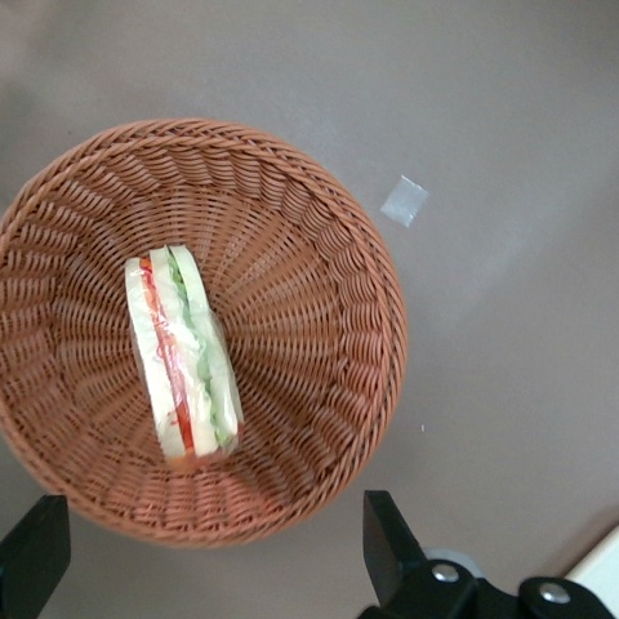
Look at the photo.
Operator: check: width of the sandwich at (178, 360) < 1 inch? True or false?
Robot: False
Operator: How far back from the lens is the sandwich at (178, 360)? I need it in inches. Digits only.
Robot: 11.6
